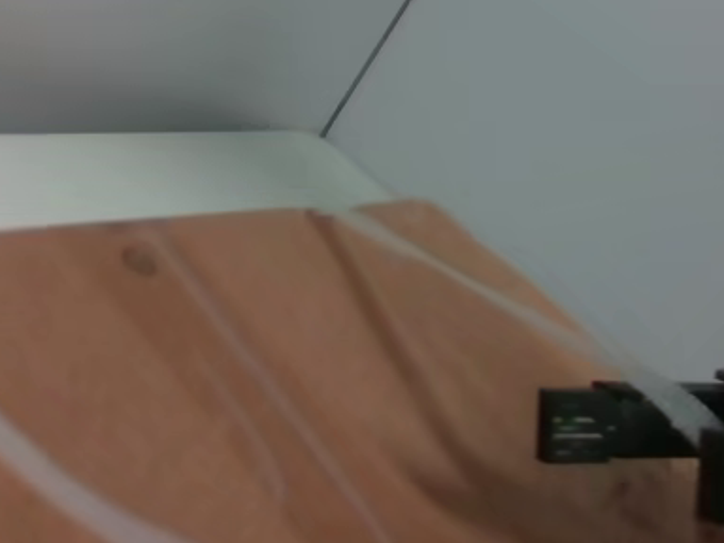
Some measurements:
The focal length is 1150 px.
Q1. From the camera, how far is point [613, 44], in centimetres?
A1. 79.4 centimetres

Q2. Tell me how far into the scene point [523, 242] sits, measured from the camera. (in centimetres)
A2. 84.6 centimetres

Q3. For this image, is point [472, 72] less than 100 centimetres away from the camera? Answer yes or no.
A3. yes

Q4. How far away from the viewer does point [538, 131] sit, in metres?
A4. 0.831 metres

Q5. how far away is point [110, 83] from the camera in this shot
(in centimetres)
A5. 75.1 centimetres

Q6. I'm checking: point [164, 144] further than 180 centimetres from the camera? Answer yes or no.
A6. no

